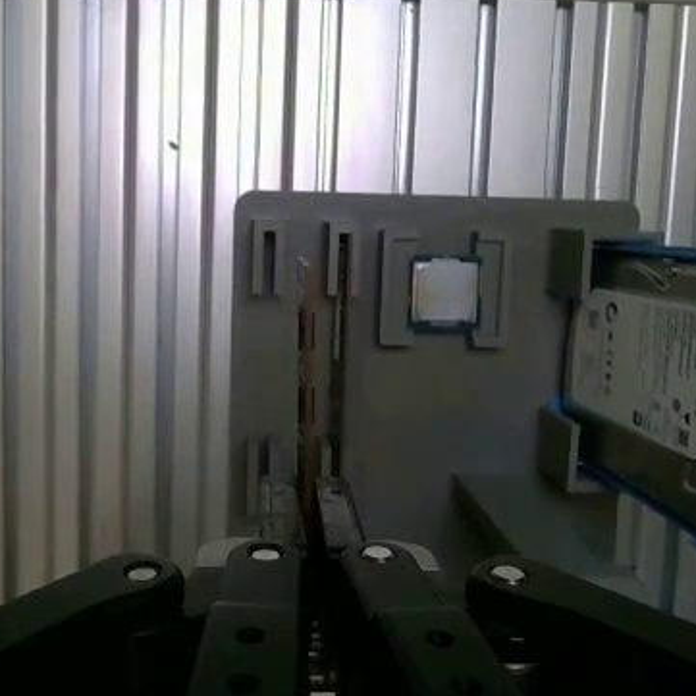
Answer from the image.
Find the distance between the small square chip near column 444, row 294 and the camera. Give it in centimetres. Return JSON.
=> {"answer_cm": 37}
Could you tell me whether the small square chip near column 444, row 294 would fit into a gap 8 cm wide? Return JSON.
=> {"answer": true}
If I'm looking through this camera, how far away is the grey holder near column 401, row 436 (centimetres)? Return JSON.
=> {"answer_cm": 39}
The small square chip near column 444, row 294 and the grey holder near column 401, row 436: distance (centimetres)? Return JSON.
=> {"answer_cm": 8}
